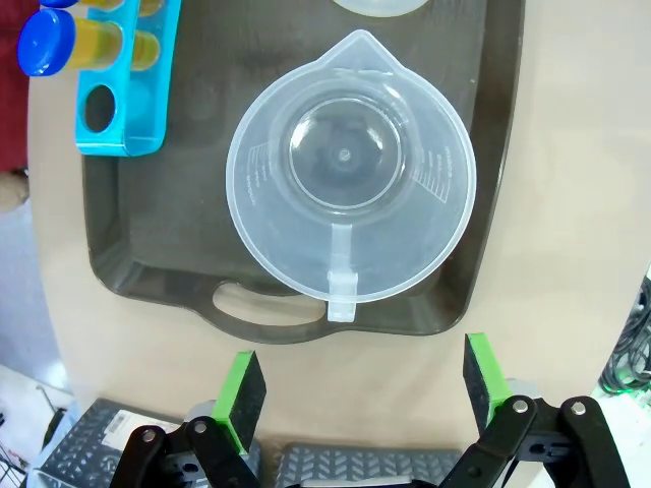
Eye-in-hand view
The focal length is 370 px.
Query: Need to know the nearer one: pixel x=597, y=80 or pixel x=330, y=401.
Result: pixel x=597, y=80
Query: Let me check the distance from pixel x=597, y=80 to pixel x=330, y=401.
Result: 36.5 cm
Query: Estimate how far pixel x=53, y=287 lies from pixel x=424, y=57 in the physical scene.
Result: 37.7 cm
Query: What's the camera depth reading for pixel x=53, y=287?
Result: 28.9 cm
